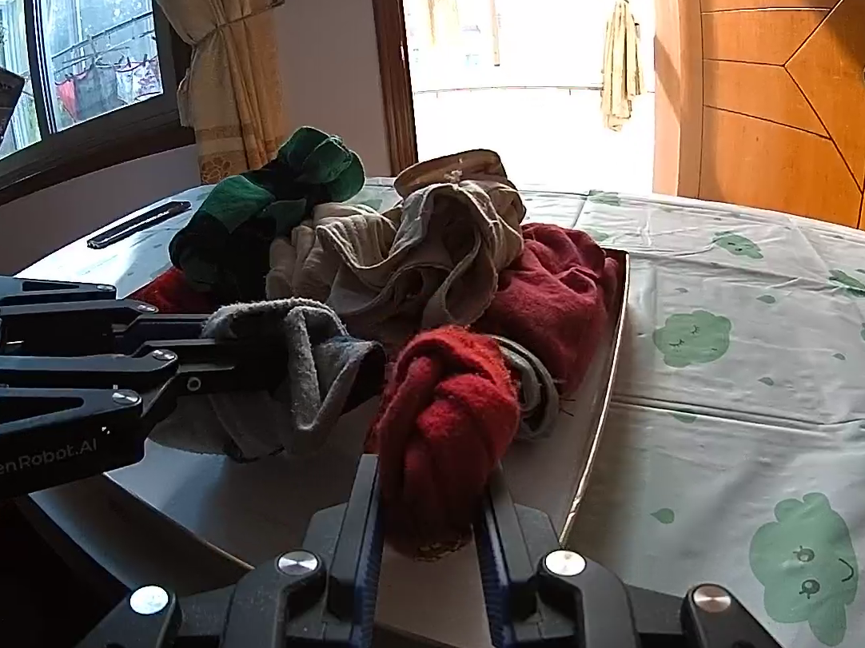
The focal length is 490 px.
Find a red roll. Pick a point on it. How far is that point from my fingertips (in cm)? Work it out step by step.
Where the fingertips would meet: pixel (427, 479), depth ≈ 12.9 cm
Red roll: pixel (451, 415), depth ≈ 10.2 cm
Ahead = object depth - fingertip depth = 10.2 - 12.9 = -2.7 cm
Right of the fingertips ≈ 0.5 cm
Down from the fingertips ≈ -2.1 cm
Straight-line distance = √(ahead² + right² + down²) = √((-2.7)² + 0.5² + (-2.1)²) = 3.5 cm
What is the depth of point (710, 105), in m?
0.947
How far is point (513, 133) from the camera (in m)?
2.620
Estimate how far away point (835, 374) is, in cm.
19.2
